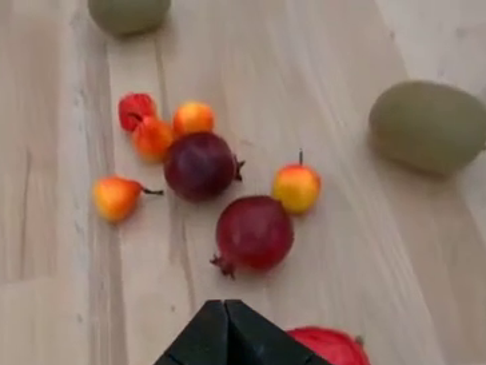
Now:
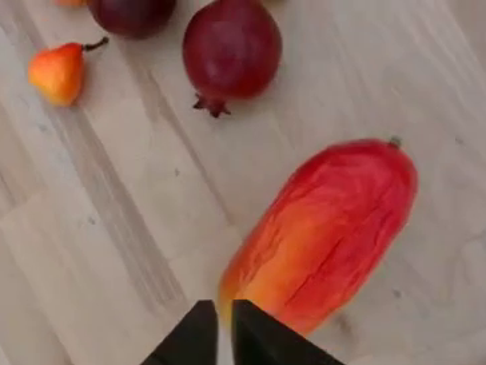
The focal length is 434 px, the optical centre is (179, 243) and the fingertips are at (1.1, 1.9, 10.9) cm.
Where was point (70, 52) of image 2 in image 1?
[132, 187]
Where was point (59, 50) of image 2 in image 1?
[125, 181]
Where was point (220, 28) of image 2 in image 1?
[253, 214]
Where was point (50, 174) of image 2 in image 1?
[65, 266]
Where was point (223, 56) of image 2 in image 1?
[248, 233]
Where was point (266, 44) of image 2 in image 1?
[282, 238]
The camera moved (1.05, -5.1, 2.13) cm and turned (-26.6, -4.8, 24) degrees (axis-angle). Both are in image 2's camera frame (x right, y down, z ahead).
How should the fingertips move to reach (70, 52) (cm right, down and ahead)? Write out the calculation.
Same point in image 1: (132, 187)
Lens distortion: small
With the camera's turn undone = (132, 187) rotated by (26.6, 4.8, -24) degrees = (94, -18)
Shift in y = -18 − 52 = -70 px
Pixels from centre = -18 − 243 = -261 px
Depth = (focal length × move down − pixels from centre × move ahead) ÷ shift = (434 × (-5.1) − (-261) × 2.13) ÷ (-70) = (-2213.4 − (-555.93)) ÷ (-70) = -1657.47 ÷ (-70) = 23.7 cm
Right of the camera = (x − centre x) × depth ÷ focal length = (70 − 179) × 23.7 ÷ 434 = -6.0 cm
Down from the camera = (y − centre y) × depth ÷ focal length = (52 − 243) × 23.7 ÷ 434 = -10.4 cm
From the fingertips = (right, down, depth) − fingertips = (-6.0, -10.4, 23.7) − (1.1, 1.9, 10.9) = (-7.1, -12.3, 12.8) cm
Would closing now pinch that exact spot? no
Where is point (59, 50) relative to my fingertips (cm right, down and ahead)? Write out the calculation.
Same point in image 1: (125, 181)
Lens distortion: small
With the camera's turn undone = (125, 181) rotated by (26.6, 4.8, -24) degrees = (84, -21)
Shift in y = -21 − 50 = -71 px
Pixels from centre = -21 − 243 = -264 px
Depth = (focal length × move down − pixels from centre × move ahead) ÷ shift = (434 × (-5.1) − (-264) × 2.13) ÷ (-71) = (-2213.4 − (-562.32)) ÷ (-71) = -1651.08 ÷ (-71) = 23.3 cm
Right of the camera = (x − centre x) × depth ÷ focal length = (59 − 179) × 23.3 ÷ 434 = -6.4 cm
Down from the camera = (y − centre y) × depth ÷ focal length = (50 − 243) × 23.3 ÷ 434 = -10.4 cm
From the fingertips = (right, down, depth) − fingertips = (-6.4, -10.4, 23.3) − (1.1, 1.9, 10.9) = (-7.5, -12.3, 12.4) cm
Would closing now pinch that exact spot? no
